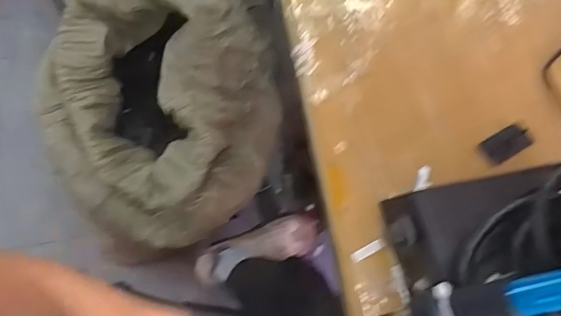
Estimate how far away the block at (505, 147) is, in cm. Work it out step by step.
Edge pixels: (483, 157), (528, 130)
True size ~ 3.8 cm
Apparent size = sqrt((528 - 483)**2 + (157 - 130)**2) = 52 px
Focal length ~ 440 px
Distance from the camera = focal length * true size / apparent size = 440 * 3.8 / 52 = 32.2 cm
